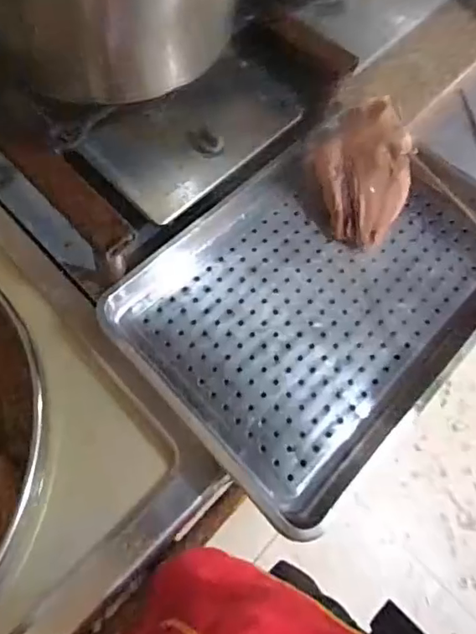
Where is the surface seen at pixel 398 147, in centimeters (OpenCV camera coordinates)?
(22.4, -24.6, 70.9)

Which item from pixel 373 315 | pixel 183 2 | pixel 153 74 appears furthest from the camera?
pixel 373 315

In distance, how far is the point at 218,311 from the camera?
2.397 ft

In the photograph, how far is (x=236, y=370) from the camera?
70.5 cm

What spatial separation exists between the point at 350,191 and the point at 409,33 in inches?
16.27

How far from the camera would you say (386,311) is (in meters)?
0.759

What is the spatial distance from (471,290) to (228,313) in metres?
0.358

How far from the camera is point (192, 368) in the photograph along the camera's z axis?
2.289 feet

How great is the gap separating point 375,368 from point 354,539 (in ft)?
2.793

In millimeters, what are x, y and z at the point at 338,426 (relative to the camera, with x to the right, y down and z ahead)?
(125, 134, 697)

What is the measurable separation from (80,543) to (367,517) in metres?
0.951

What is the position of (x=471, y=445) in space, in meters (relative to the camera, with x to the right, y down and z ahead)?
(0.628, 0.330, 1.510)

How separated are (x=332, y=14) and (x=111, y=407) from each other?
0.795 m

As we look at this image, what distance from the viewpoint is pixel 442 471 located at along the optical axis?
4.825ft

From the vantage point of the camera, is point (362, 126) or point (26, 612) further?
point (362, 126)

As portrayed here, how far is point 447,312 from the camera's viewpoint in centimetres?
76.0

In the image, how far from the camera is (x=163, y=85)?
672 millimetres

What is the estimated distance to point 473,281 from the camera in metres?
0.780

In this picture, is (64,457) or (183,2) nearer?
(183,2)

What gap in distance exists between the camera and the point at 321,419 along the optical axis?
700mm

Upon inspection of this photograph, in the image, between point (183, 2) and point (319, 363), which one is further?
point (319, 363)

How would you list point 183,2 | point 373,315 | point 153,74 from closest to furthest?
point 183,2, point 153,74, point 373,315

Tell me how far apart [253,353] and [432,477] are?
3.156ft
